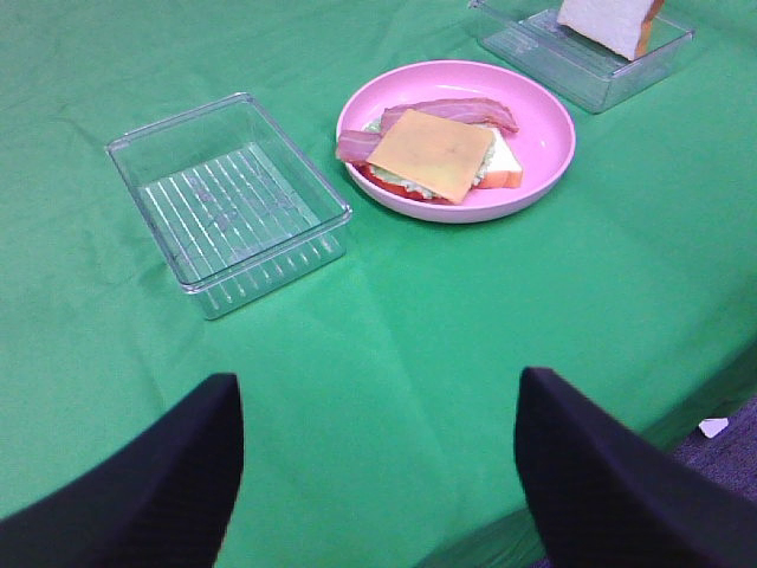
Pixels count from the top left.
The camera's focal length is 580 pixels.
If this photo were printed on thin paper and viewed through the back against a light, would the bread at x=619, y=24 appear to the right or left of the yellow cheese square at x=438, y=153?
Left.

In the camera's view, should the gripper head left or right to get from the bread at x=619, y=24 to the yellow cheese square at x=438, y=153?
Left.

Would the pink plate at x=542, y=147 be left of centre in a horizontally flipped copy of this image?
Yes.

